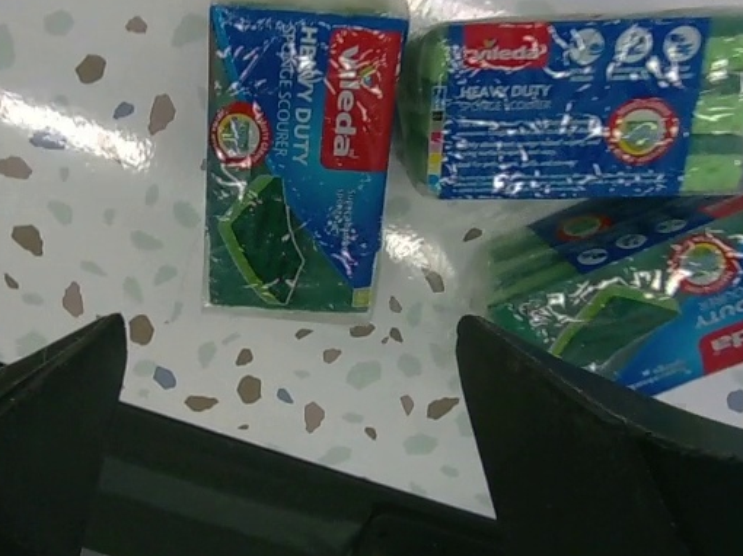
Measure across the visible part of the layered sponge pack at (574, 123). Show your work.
Real size ~ 6.3 cm
Edges: (573, 19), (576, 197)
Apparent size = sqrt((576 - 573)**2 + (197 - 19)**2) = 178 px
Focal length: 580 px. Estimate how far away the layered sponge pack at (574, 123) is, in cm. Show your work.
Depth = focal length * real size / apparent size = 580 * 6.3 / 178 = 20.5 cm
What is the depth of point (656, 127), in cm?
20.6
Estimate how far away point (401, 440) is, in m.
0.338
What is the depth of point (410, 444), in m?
0.339
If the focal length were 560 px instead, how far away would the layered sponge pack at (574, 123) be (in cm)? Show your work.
Depth = focal length * real size / apparent size = 560 * 6.3 / 178 = 19.8 cm
